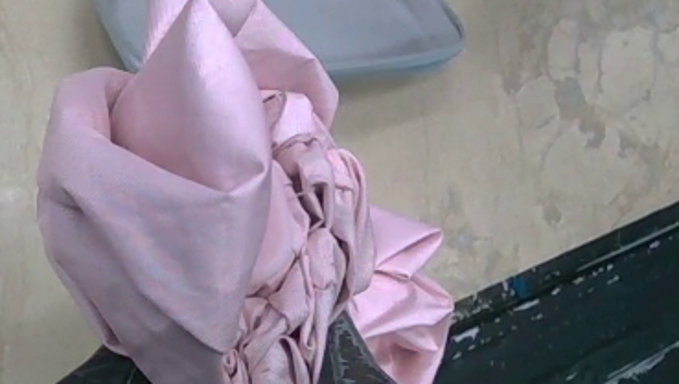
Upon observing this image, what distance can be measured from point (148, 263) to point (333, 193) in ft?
0.13

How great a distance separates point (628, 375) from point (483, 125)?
6.74 inches

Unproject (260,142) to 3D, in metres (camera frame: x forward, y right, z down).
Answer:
(0.096, -0.010, -0.006)

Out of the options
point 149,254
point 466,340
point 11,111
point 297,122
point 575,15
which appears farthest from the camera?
point 575,15

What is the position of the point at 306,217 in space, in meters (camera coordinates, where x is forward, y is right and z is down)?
(0.122, -0.005, 0.004)

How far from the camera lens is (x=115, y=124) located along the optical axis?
108 millimetres

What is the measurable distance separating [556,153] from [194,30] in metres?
0.41

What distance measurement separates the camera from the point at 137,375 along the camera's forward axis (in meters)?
0.10

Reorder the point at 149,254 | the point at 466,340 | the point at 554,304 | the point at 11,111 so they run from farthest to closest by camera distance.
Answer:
the point at 554,304 > the point at 466,340 > the point at 11,111 > the point at 149,254

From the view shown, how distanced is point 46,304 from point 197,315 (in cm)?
25.6

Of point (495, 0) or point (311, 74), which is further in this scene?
point (495, 0)

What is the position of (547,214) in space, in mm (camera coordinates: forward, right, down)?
(473, 120, 13)

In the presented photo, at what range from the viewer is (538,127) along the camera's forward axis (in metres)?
0.48

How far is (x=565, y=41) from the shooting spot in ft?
1.64

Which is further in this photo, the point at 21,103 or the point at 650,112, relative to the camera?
the point at 650,112

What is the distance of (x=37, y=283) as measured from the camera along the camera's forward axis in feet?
1.06

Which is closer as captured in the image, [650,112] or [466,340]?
[466,340]

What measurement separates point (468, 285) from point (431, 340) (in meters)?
0.24

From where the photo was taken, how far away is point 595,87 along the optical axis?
50.8 centimetres

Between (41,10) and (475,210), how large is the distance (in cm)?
24.9

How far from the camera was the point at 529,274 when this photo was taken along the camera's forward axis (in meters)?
0.46

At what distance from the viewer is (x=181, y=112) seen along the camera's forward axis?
9.8 centimetres

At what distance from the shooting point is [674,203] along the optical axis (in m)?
0.53
